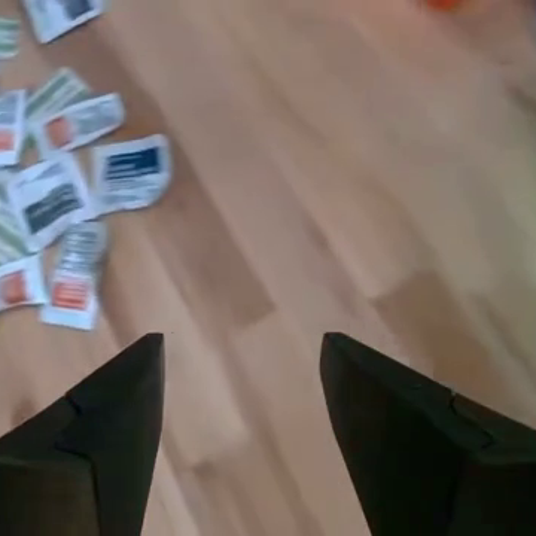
Q: If this photo were flipped horizontally, would the orange-print packet at pixel (5, 289) appear on the right or left side of the gripper?
A: Right
Q: If this image were split down the middle into two tiles, which tile would lack the orange-print packet at pixel (5, 289), left or right?
A: Right
